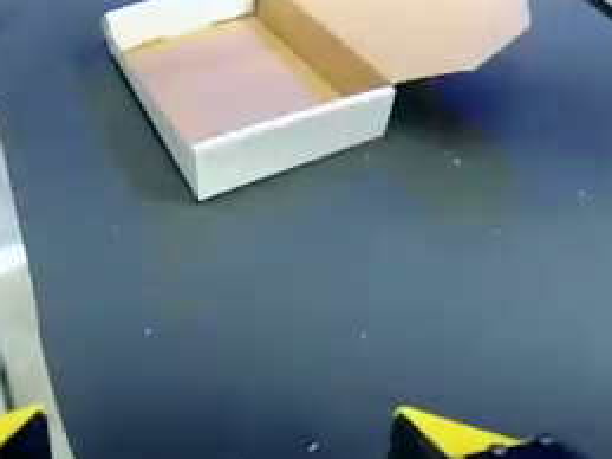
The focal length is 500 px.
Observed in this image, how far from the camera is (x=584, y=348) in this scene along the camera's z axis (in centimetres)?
25.5

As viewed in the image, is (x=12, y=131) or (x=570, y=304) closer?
(x=570, y=304)

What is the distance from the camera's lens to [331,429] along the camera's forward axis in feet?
0.734

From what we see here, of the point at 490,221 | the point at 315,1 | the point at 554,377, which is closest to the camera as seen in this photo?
the point at 554,377

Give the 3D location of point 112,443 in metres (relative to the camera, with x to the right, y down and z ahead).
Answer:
(-0.089, 0.104, 0.209)

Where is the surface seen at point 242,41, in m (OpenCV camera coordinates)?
(-0.052, -0.164, 0.409)

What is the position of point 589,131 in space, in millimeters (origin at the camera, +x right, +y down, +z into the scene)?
(251, -82, 376)

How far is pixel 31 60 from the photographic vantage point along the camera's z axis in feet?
1.300

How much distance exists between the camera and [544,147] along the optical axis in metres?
0.356

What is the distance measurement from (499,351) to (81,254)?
247 millimetres

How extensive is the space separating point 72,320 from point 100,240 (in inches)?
2.16

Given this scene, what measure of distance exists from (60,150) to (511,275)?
0.317m

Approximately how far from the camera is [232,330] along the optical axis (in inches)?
9.89

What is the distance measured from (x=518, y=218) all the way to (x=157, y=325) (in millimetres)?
236

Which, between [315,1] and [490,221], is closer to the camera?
[490,221]

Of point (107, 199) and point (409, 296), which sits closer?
point (409, 296)

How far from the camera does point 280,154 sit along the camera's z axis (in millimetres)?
305

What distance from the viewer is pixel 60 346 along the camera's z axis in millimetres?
237

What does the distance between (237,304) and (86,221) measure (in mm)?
113

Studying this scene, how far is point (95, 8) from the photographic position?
0.455 m

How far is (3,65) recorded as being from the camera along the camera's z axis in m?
0.394

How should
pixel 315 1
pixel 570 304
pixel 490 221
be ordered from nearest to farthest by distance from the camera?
pixel 570 304
pixel 490 221
pixel 315 1

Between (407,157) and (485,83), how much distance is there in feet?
0.433
